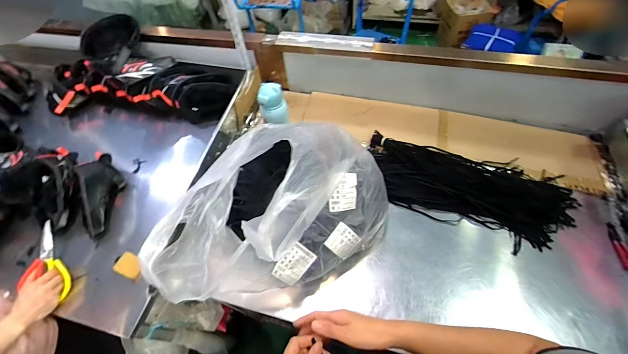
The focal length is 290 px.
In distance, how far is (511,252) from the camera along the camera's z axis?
69.3cm

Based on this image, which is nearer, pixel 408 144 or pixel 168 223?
pixel 168 223

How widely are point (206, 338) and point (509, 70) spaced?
4.715ft

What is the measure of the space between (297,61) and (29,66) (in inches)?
46.37

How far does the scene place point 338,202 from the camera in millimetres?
603

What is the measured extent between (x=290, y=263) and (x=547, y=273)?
592 mm

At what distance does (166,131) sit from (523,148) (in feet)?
4.037

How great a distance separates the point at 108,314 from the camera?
76.2 cm

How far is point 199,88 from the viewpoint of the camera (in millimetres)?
920

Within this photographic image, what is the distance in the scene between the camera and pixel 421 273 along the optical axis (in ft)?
2.213

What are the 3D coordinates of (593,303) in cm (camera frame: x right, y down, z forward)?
(60.4, 27.3, 62.0)

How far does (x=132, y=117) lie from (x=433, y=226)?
3.630 feet

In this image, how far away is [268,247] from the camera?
45.2 centimetres

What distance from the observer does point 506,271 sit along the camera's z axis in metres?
0.673

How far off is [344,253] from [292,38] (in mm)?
675

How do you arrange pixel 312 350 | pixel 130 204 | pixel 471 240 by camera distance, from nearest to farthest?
1. pixel 312 350
2. pixel 471 240
3. pixel 130 204

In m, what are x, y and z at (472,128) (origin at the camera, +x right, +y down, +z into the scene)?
(0.555, -0.170, 1.006)

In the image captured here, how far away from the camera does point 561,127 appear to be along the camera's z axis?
3.028 feet

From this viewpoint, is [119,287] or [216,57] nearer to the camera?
[119,287]

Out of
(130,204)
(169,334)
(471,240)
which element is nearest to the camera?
(471,240)

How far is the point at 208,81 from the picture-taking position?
919 millimetres

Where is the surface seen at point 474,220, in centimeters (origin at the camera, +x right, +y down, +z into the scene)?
(41.3, 11.1, 73.8)

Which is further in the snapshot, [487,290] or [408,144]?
[408,144]
